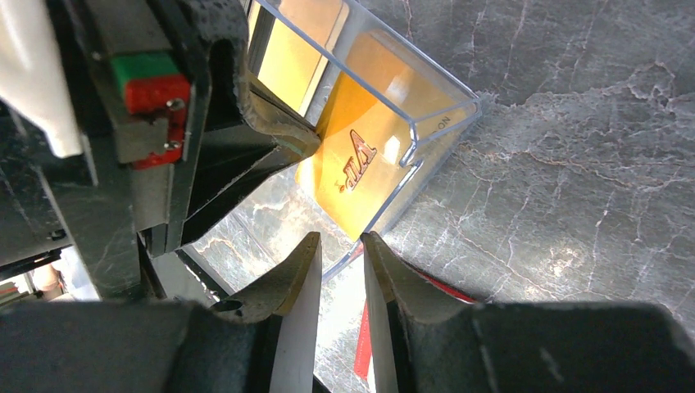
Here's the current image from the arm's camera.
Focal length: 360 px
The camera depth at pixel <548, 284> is 5.9in.
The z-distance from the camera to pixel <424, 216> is 6.9in.
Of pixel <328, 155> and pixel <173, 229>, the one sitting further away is pixel <328, 155>.
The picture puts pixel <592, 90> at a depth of 4.7in.
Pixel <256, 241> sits 11.0in from the camera.
